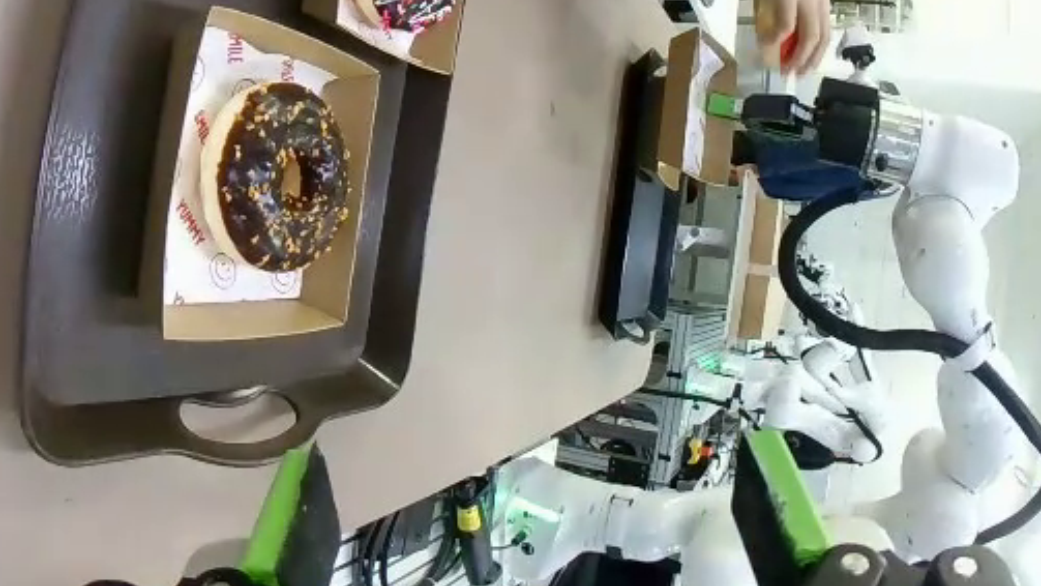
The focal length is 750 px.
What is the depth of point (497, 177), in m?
0.66
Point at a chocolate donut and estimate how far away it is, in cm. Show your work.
Location: (272, 156)
Edge pixels: (275, 83), (275, 270)
Size in the image = 270 - 83 = 187 px
Physical size ≈ 9.0 cm
Depth = focal length · physical size / size in the image = 750 · 9.0 / 187 = 36.1 cm
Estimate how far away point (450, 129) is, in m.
0.58
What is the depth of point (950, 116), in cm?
72.7
